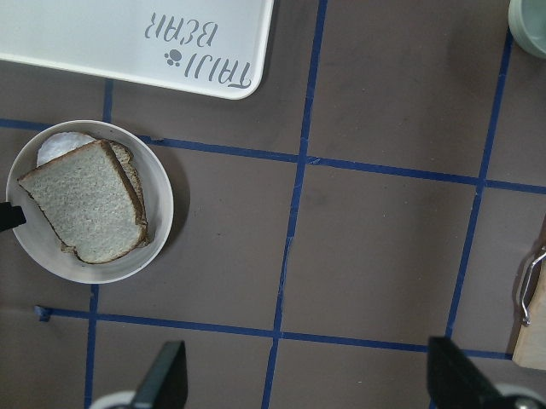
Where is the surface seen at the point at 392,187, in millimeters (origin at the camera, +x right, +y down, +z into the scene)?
(149, -18, 513)

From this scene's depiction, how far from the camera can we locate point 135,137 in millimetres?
461

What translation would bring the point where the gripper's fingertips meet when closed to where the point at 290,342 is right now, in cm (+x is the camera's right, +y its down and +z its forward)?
(0.6, 13.4, 38.1)

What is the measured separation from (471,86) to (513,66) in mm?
58

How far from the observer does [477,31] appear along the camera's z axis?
0.49 metres

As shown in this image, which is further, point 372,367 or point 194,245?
point 372,367

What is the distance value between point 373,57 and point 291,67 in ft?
0.33

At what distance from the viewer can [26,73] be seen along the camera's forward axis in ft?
1.54

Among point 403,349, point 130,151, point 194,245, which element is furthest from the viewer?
point 403,349

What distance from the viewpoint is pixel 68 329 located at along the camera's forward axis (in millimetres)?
524

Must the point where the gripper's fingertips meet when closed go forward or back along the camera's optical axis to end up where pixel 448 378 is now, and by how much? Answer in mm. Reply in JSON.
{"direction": "back", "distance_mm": 32}

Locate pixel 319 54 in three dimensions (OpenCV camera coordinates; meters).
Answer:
(0.051, -0.180, 0.482)

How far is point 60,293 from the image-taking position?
1.696 ft

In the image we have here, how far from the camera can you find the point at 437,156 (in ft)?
1.67

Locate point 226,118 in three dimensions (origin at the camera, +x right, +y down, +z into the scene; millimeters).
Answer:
(-64, -103, 490)

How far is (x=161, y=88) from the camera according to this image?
48.1cm

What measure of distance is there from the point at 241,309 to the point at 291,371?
114 mm

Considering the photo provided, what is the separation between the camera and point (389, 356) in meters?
0.55

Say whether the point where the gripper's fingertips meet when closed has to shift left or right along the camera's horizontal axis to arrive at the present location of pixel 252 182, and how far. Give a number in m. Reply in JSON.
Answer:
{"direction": "left", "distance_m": 0.044}

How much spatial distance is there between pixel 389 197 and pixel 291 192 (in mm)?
129

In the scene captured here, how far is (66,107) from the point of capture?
1.578 feet

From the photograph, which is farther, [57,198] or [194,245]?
[194,245]

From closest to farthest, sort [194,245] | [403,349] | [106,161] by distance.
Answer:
1. [106,161]
2. [194,245]
3. [403,349]

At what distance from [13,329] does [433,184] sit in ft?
1.93

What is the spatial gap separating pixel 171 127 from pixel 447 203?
36.9 cm

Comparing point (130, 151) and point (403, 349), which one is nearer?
point (130, 151)

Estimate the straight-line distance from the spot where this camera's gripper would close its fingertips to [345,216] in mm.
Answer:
367
